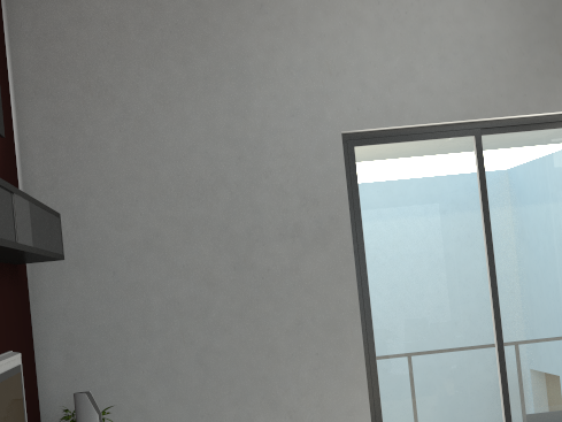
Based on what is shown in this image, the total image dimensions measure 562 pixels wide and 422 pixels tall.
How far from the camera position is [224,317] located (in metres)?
7.00

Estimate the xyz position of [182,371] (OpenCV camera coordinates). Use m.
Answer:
(-0.68, 1.10, 6.94)

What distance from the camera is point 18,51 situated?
700cm

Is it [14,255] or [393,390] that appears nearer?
[14,255]

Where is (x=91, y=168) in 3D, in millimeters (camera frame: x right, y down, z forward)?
(-1303, -291, 6987)

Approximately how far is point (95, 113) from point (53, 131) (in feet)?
1.04

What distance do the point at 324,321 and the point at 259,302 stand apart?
0.47 m

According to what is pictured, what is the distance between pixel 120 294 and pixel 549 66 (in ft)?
11.3

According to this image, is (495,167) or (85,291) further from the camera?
(495,167)

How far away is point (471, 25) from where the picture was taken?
24.0 feet

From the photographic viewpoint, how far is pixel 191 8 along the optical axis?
7133 millimetres

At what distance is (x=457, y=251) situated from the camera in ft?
23.9

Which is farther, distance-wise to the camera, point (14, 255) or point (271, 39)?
point (271, 39)

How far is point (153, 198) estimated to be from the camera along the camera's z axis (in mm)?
7011

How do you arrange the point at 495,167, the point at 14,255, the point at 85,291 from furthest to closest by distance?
the point at 495,167 > the point at 85,291 > the point at 14,255

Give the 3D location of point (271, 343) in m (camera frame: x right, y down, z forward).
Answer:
(-0.06, 0.91, 7.01)

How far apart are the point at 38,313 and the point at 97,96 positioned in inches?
60.7

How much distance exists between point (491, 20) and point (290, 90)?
5.02 feet

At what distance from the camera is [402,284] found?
724 cm

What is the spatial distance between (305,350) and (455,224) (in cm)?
141

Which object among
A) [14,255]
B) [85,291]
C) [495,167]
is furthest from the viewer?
[495,167]

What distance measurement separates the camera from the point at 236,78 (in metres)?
7.13

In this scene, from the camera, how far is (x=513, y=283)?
734 centimetres
